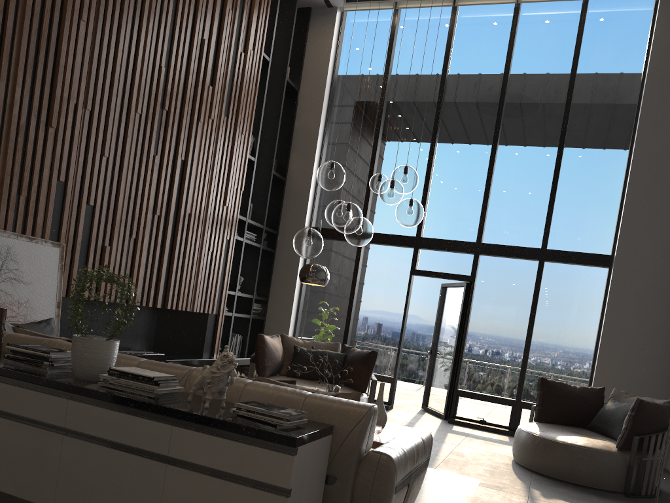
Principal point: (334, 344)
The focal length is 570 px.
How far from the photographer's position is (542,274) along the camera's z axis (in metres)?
7.70

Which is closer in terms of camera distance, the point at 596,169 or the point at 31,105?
the point at 31,105

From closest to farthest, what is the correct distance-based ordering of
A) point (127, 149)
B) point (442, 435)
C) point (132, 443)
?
point (132, 443) < point (127, 149) < point (442, 435)

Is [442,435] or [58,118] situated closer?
[58,118]

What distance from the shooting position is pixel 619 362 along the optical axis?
23.4 feet

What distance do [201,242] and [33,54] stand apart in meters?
2.68

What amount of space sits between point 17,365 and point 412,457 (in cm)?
203

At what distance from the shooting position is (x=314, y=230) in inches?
173

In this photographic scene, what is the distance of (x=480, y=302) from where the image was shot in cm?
798

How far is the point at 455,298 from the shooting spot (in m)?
8.38

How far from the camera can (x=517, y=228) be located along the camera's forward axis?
783 cm

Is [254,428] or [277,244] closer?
[254,428]

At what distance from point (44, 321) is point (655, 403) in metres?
5.28

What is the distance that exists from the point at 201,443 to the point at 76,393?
2.24ft

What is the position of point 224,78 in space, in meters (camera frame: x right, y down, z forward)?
(-1.28, -3.07, 6.63)

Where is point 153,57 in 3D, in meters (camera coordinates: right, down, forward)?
(-1.75, -2.77, 5.53)

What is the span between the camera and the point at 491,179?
309 inches

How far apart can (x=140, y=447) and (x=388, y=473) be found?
1083mm

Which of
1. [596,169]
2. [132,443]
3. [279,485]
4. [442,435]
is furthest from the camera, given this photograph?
[596,169]

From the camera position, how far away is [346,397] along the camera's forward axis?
9.27ft

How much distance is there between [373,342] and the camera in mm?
8519

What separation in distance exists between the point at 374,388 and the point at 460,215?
122 inches

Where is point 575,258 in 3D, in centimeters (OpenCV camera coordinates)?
(313, -113, 746)
